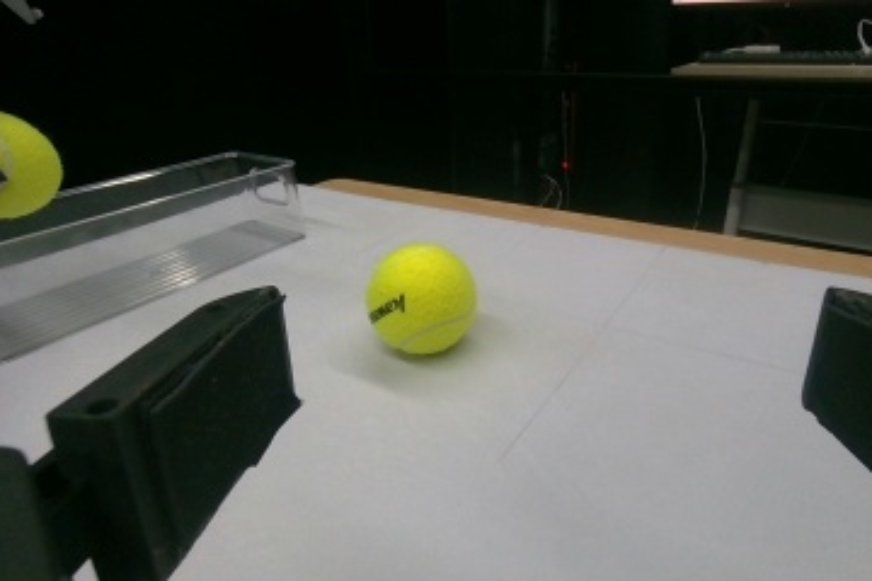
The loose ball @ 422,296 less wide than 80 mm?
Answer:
yep
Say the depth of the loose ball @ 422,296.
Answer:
28.8 cm
